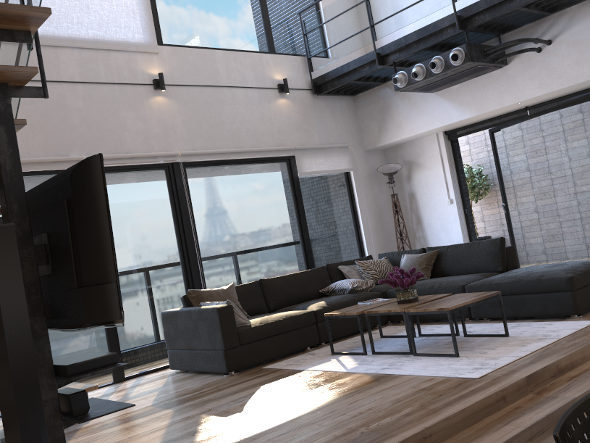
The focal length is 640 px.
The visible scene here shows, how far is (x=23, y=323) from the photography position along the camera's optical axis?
206 centimetres

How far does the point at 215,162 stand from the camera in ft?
23.2

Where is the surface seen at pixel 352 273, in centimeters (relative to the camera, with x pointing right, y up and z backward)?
(65, -58, -719)

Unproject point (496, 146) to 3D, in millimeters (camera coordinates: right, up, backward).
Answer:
(2658, 995, -8532)

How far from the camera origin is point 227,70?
7.30m

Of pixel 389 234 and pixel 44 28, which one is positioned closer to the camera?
pixel 44 28

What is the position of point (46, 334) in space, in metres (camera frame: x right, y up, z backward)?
(-1.20, -0.55, -3.08)

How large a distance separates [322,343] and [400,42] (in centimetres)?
338

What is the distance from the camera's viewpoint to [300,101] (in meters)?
7.97

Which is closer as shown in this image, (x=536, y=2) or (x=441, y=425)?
(x=441, y=425)

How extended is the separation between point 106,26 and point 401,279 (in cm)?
385

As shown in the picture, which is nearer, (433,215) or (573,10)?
(573,10)

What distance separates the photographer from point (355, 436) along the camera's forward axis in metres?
3.14

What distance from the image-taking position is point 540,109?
23.6ft

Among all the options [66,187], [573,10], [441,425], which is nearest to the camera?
[66,187]

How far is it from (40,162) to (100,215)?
335 centimetres

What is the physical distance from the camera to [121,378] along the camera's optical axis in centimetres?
601

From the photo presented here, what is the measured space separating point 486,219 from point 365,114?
405 centimetres

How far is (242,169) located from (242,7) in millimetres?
1989

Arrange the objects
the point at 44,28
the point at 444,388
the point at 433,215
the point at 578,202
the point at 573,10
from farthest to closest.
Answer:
the point at 433,215
the point at 578,202
the point at 573,10
the point at 44,28
the point at 444,388

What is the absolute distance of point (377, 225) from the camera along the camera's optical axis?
8.55m

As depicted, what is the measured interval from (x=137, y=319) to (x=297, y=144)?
2935 millimetres

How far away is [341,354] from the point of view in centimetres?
536
